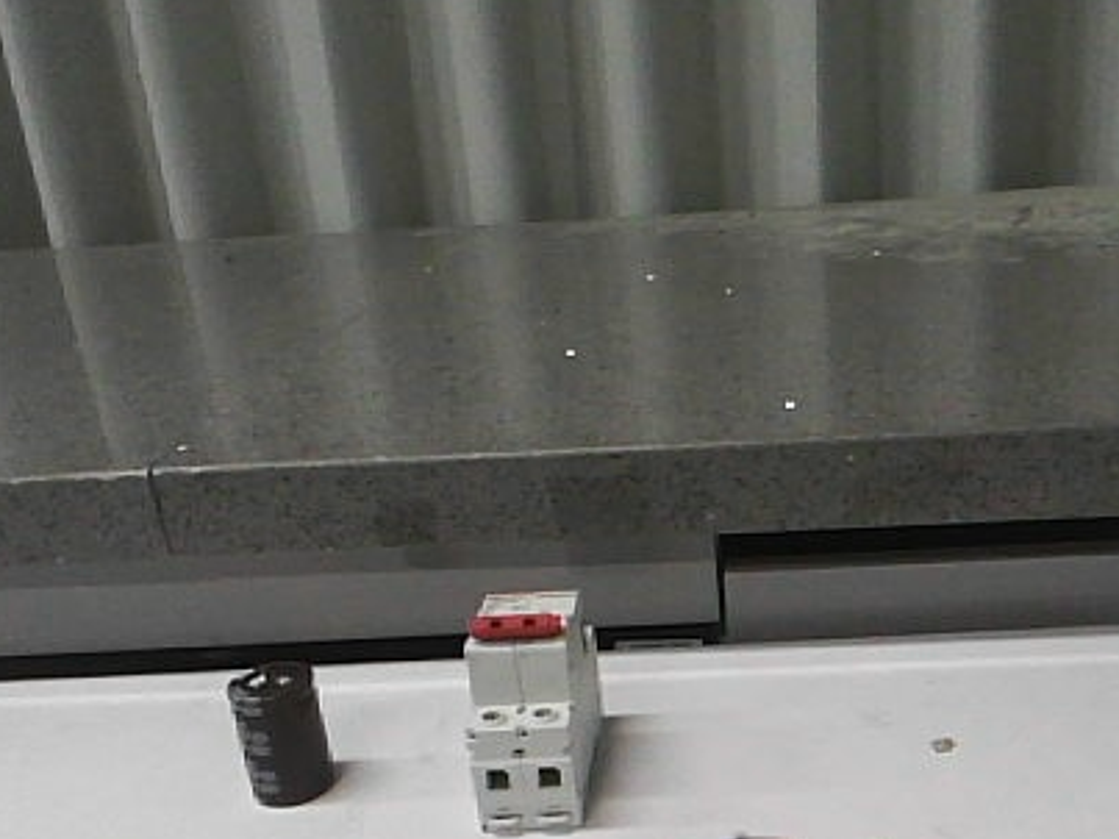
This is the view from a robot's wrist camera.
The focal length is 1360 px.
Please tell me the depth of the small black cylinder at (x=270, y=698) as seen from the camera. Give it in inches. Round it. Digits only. 19
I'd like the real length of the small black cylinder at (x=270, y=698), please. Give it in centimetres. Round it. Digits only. 5
